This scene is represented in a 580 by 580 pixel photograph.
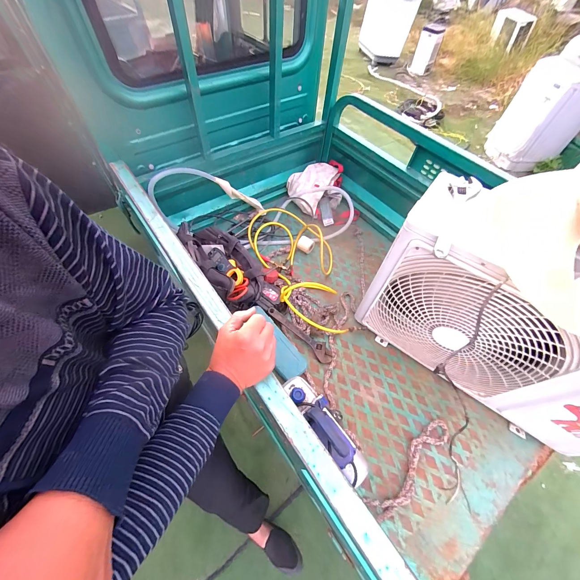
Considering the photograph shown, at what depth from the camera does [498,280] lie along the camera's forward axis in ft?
1.87

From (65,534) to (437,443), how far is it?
3.226ft

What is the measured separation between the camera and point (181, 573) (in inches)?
40.52

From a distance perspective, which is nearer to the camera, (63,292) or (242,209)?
(63,292)

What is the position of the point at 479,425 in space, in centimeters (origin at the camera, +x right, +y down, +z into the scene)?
(63.4, 45.4, 89.1)

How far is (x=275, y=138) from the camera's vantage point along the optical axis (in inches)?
48.45

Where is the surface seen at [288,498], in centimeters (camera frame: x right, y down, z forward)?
(-0.7, 95.7, 122.1)

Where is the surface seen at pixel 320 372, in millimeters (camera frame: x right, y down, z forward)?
(108, 295, 953)

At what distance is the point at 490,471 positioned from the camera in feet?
2.68

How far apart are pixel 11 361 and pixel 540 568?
1.90 meters

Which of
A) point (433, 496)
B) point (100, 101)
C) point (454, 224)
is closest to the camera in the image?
point (454, 224)

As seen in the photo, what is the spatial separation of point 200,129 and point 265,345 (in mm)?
992

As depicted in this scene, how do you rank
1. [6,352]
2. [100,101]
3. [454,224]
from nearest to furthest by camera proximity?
1. [6,352]
2. [454,224]
3. [100,101]

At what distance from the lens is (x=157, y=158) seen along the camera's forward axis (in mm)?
1048

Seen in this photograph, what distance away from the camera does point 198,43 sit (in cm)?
203.0

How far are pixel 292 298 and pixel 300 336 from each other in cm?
16.7

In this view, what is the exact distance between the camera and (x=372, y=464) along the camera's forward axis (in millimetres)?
825

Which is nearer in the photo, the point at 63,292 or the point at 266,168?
the point at 63,292

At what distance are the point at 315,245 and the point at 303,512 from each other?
1.22 metres

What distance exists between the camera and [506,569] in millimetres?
1122

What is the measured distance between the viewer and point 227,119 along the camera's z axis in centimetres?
108.5

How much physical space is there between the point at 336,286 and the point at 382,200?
600 millimetres
